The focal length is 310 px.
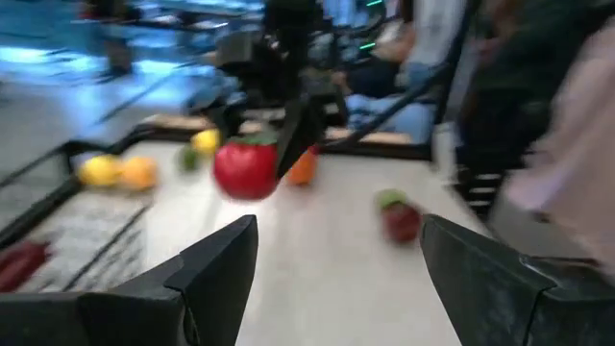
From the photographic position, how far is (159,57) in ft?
12.21

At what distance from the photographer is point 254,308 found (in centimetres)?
37.4

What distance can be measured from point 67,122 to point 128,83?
1.22 m

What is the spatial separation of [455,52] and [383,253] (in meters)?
0.48

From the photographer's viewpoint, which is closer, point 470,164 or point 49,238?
point 49,238

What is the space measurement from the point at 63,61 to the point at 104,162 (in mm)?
4250

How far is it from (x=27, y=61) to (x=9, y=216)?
452.6cm

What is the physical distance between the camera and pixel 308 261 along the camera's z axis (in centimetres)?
45.3

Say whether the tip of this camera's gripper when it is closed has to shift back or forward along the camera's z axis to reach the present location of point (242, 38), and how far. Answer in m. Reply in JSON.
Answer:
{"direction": "forward", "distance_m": 0.183}

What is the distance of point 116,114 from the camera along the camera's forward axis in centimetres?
294.7

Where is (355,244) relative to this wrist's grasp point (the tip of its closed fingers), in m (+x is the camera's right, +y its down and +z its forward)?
(0.060, 0.090, 0.386)

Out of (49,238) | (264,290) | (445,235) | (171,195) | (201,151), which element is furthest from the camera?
(201,151)

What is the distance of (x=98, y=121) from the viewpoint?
2776 millimetres

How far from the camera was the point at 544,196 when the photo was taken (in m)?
2.35

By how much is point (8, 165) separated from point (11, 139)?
0.45 m

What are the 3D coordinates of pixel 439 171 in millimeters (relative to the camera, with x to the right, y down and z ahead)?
(312, -10, 751)

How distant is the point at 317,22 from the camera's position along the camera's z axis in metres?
0.34

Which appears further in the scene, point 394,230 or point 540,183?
point 540,183

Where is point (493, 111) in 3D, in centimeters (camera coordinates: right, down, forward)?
(45.5, -15.9, 76.9)

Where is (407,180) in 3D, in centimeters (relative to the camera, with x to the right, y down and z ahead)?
(22.2, 1.0, 71.0)

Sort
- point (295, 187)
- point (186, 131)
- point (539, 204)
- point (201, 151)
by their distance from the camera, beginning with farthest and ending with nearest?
point (539, 204), point (186, 131), point (201, 151), point (295, 187)

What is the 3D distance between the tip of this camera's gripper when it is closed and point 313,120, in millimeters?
228

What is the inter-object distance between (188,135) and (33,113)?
3004 millimetres

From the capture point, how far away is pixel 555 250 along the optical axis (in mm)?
2029

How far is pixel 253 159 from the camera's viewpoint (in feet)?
0.98

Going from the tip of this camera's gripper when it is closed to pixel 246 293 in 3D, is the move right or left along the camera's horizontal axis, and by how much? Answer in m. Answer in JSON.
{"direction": "left", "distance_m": 0.029}

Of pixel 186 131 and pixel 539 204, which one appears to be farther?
pixel 539 204
